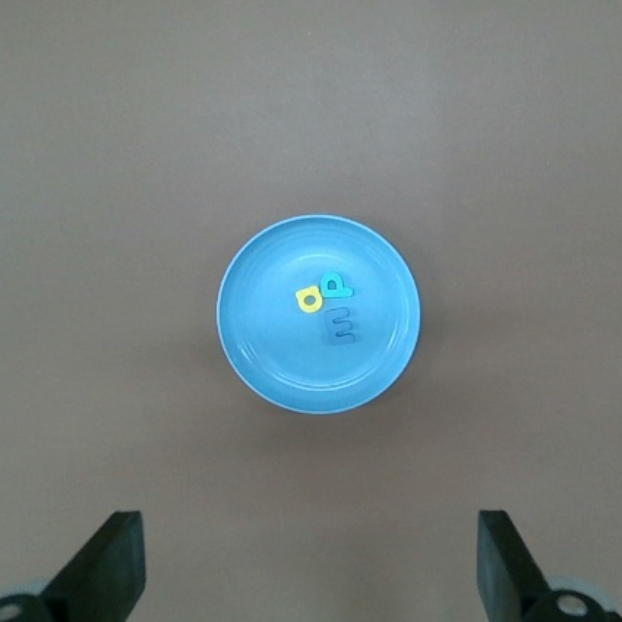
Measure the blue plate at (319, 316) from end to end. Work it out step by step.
True size: about 19.5 cm
Endpoints: (248, 243), (389, 385)
Apparent size = sqrt((389 - 248)^2 + (385 - 243)^2) = 200 px
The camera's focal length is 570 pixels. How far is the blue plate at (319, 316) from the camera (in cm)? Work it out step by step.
Depth = focal length * true size / apparent size = 570 * 19.5 / 200 = 55.6 cm
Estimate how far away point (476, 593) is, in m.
0.63
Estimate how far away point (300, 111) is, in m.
0.54
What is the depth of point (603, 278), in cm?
56.8
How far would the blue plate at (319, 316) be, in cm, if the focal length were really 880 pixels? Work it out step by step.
Depth = focal length * true size / apparent size = 880 * 19.5 / 200 = 85.8 cm
